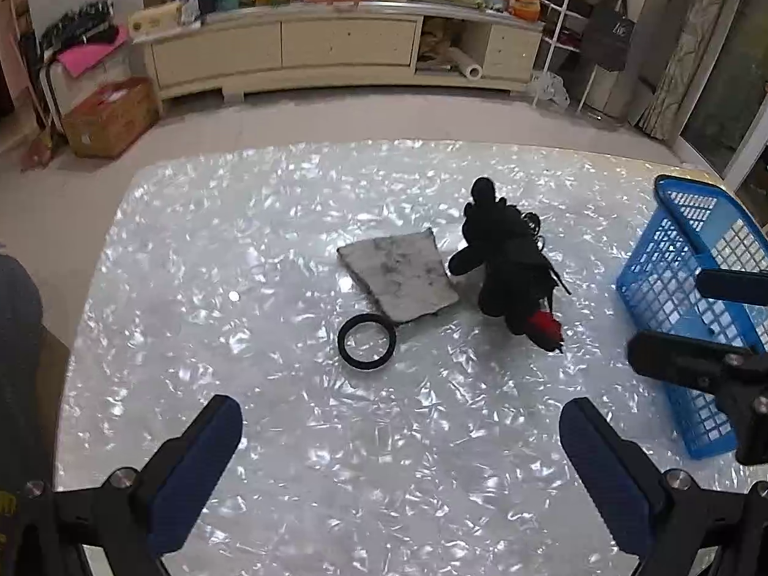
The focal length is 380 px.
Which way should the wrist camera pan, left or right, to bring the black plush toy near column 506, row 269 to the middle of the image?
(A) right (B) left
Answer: (A)
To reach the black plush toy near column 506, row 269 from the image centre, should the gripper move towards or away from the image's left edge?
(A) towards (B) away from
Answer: (B)
